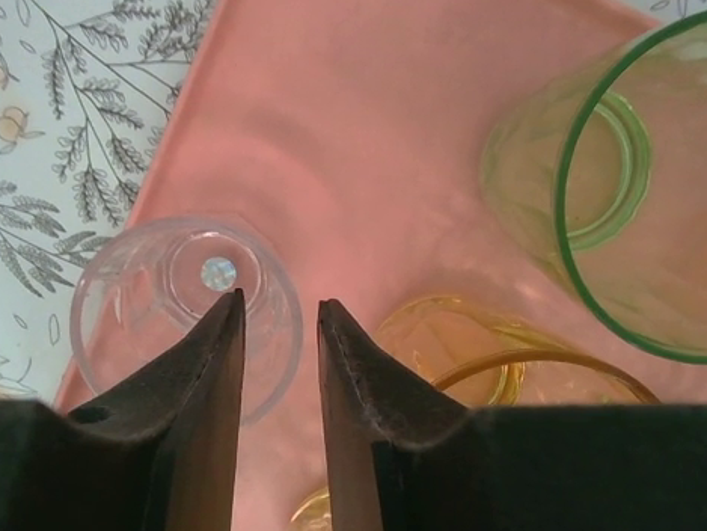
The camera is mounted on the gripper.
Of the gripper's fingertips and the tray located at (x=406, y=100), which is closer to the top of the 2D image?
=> the tray located at (x=406, y=100)
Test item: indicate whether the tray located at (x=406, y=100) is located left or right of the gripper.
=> right
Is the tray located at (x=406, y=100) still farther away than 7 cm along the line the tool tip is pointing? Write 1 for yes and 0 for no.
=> 1
